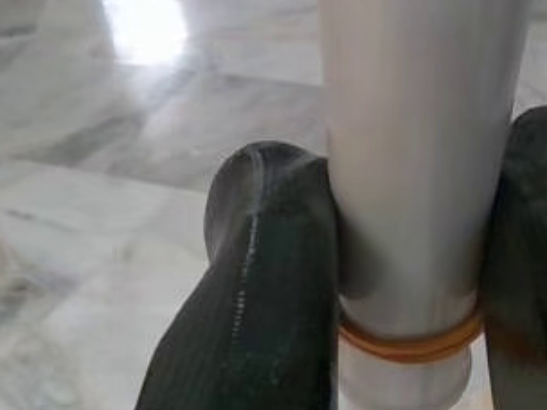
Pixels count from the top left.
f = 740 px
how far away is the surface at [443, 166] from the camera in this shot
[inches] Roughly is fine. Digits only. 3
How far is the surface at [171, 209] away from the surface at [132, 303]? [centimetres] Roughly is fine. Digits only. 17
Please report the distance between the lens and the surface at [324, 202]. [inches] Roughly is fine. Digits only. 3
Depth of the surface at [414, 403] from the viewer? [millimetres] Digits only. 113
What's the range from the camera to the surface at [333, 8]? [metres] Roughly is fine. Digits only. 0.07
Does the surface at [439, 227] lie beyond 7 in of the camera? no
